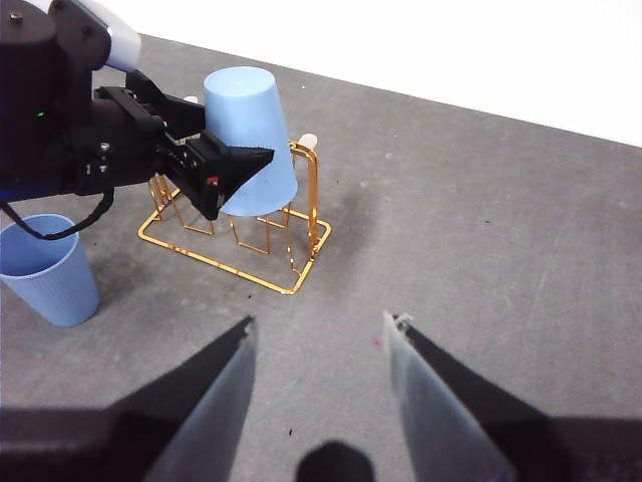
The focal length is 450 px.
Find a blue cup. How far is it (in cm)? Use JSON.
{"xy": [244, 114], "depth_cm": 35.1}
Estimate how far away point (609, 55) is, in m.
0.685
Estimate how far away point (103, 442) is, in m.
0.052
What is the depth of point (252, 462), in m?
0.413
